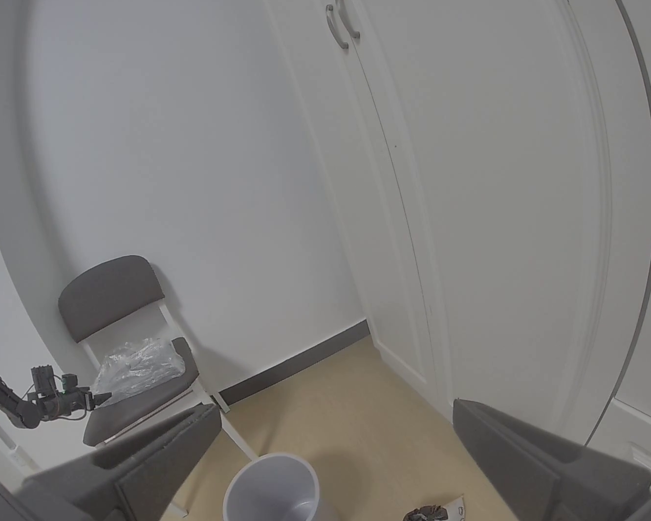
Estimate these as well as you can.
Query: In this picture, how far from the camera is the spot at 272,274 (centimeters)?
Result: 102.9 cm
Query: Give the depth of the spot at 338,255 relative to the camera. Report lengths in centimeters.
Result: 111.8 cm
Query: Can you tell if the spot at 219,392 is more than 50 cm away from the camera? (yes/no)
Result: yes
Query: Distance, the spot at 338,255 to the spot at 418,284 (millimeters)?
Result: 601 mm
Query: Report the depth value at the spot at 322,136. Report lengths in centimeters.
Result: 68.1 cm
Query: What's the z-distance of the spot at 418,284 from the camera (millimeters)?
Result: 540 mm
